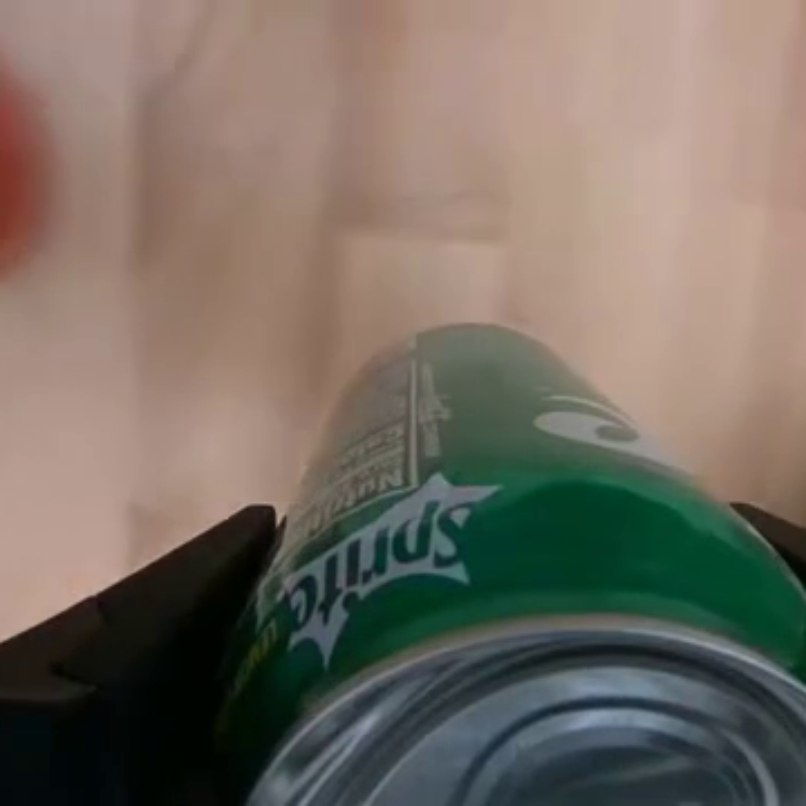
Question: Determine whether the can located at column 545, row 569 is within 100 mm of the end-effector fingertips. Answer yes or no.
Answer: yes

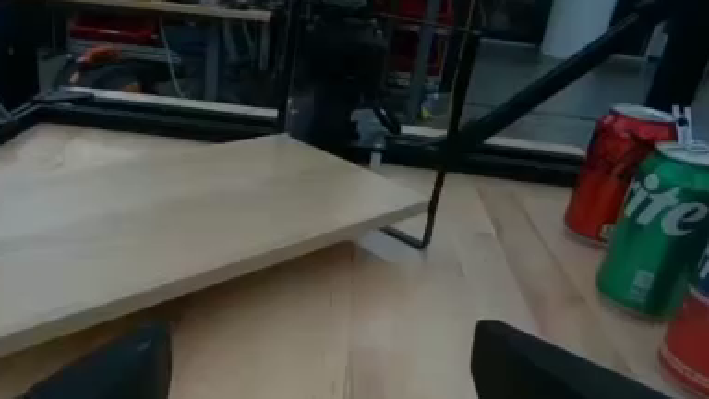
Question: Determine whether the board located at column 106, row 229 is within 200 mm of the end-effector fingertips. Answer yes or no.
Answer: no

